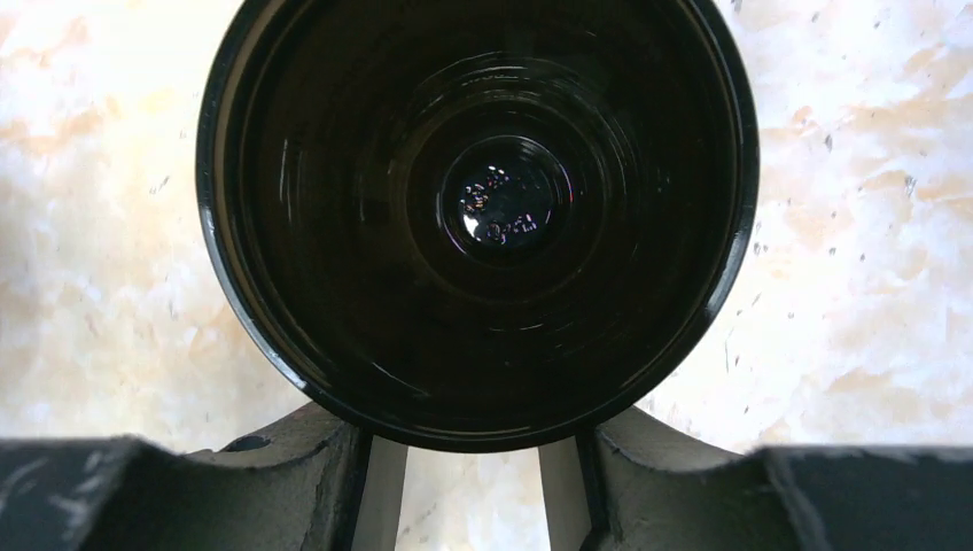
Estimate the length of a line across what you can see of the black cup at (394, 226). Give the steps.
Real size ≈ 9.4 cm
Endpoints: (203, 226), (750, 226)
Apparent size = 750 - 203 = 547 px
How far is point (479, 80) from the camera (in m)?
0.121
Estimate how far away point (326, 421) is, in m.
0.085
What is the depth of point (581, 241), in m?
0.130
